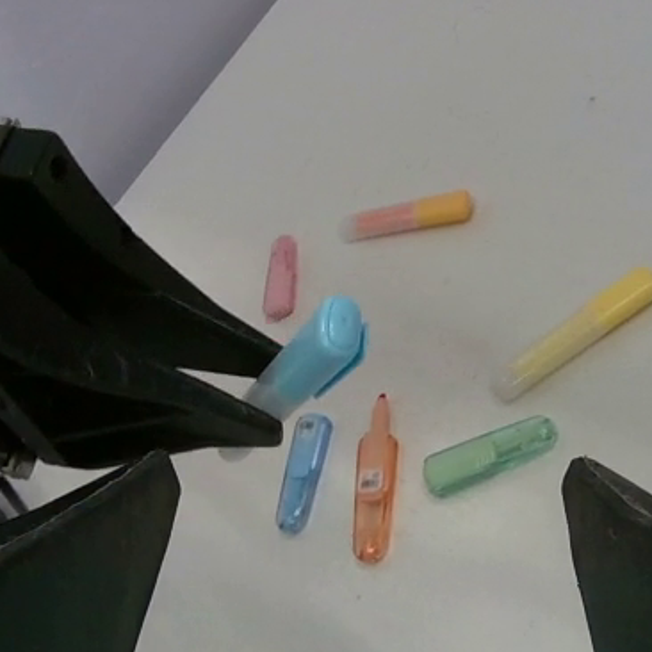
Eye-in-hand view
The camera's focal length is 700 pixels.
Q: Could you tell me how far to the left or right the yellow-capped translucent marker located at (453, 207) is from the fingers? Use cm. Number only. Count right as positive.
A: 4.4
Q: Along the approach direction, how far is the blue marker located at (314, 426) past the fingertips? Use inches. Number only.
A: 8.4
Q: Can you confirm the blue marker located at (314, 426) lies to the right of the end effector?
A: no
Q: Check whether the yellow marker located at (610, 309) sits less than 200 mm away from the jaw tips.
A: no
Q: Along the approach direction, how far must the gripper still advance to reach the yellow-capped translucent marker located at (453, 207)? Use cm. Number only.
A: 35.8
